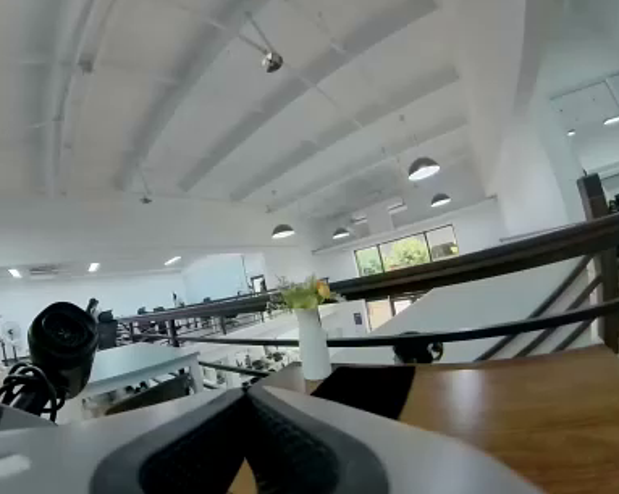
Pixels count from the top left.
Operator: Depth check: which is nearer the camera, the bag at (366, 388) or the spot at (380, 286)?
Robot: the bag at (366, 388)
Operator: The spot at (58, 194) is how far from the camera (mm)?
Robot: 3349 millimetres
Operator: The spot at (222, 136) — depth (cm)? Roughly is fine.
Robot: 421 centimetres
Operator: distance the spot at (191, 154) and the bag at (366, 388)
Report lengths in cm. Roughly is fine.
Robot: 496 centimetres
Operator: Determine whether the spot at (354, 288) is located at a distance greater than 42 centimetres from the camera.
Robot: yes
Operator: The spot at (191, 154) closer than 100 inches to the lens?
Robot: no
